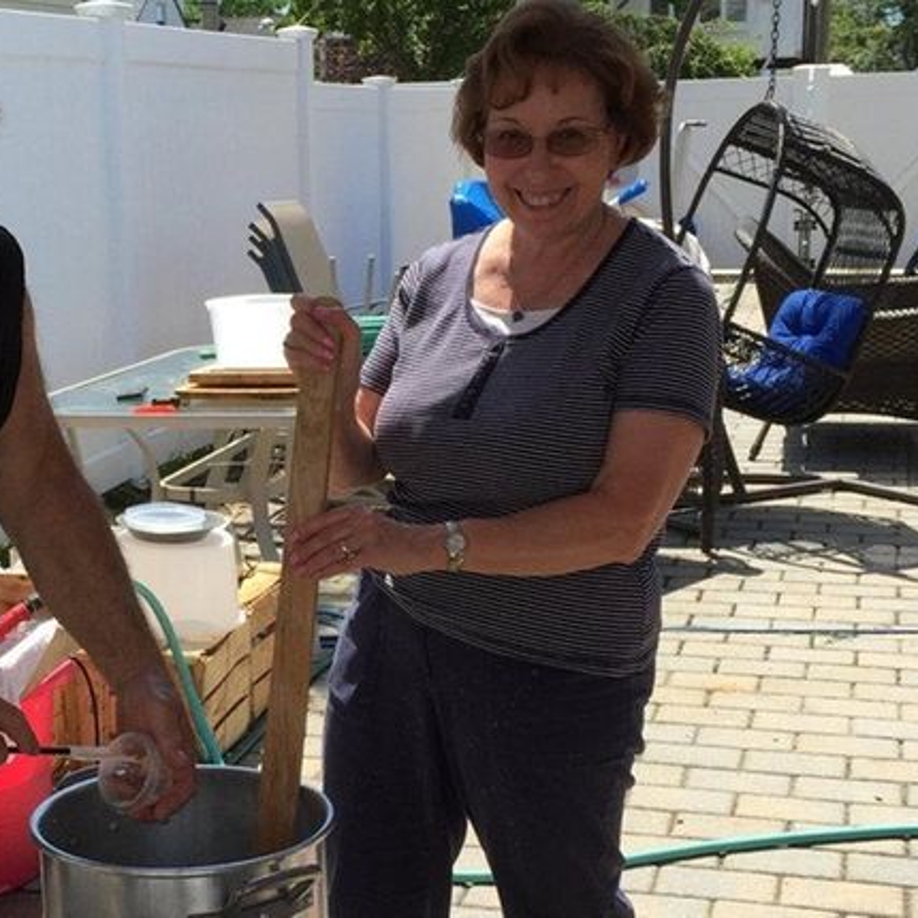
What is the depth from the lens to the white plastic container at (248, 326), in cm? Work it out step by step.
Edges: (204, 306), (292, 306)
Actual size across the view ≈ 27.1 cm
Apparent size = 292 − 204 = 88 px
Focal length ≈ 1810 px
Distance from the camera = focal length × actual size / apparent size = 1810 × 27.1 / 88 = 557.4 cm
